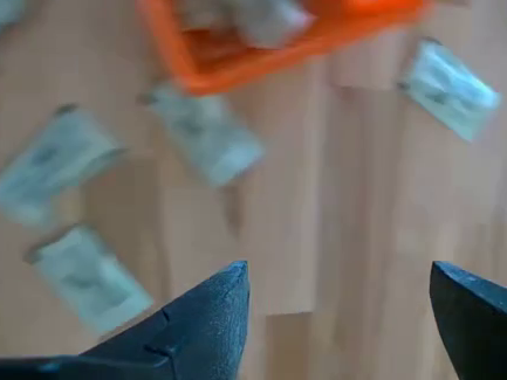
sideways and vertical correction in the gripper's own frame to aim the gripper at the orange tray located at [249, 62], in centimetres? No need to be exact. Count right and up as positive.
-3, 6
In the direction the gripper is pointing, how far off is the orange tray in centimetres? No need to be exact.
7
